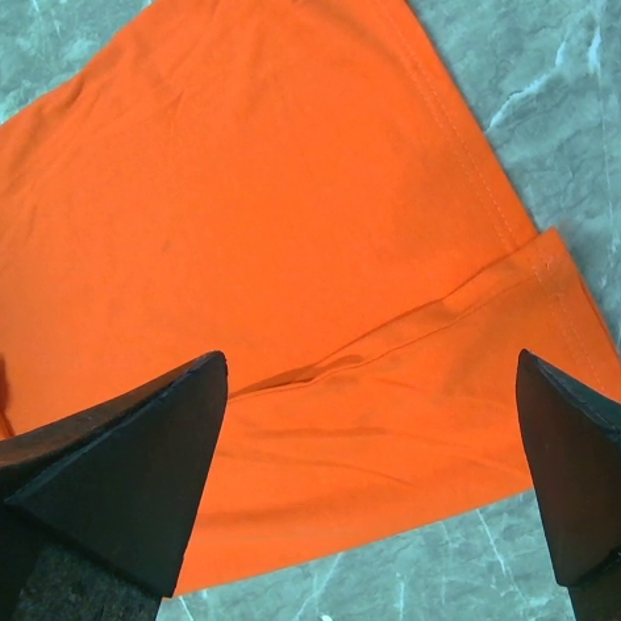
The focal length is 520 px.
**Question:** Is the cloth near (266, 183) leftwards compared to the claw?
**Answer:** yes

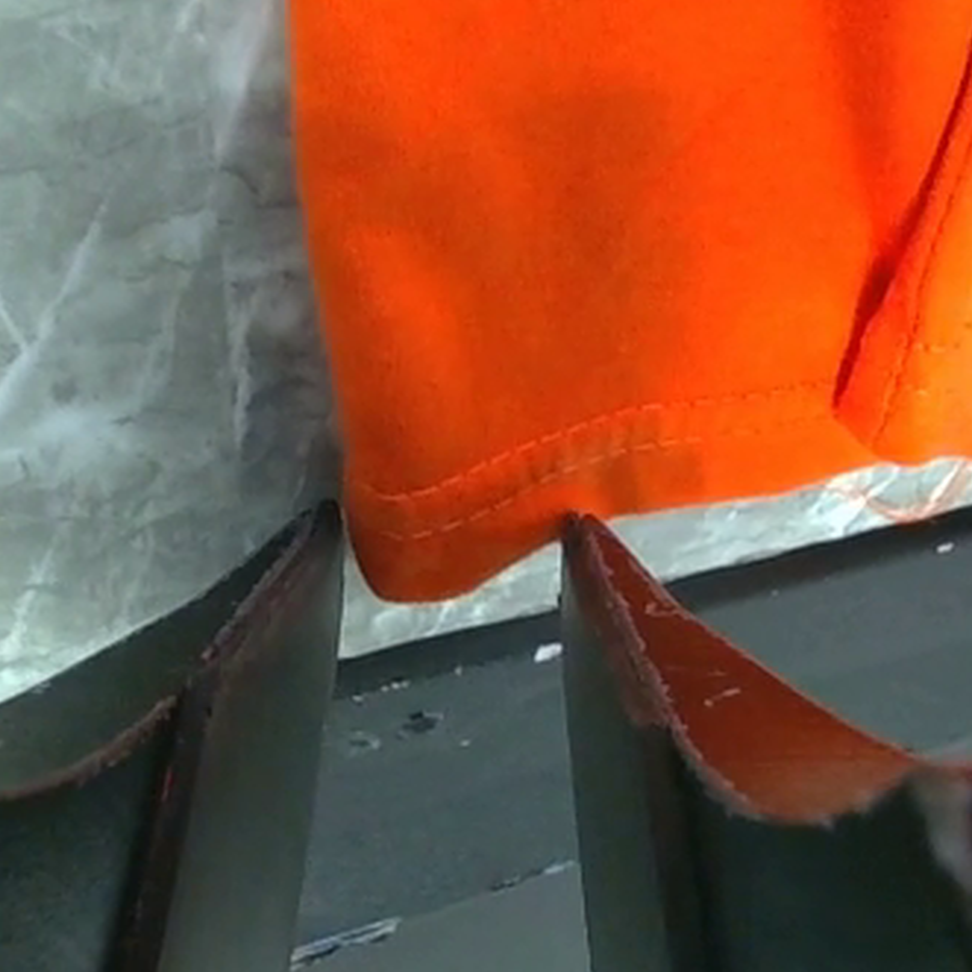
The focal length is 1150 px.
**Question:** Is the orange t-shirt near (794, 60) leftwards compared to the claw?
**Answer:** no

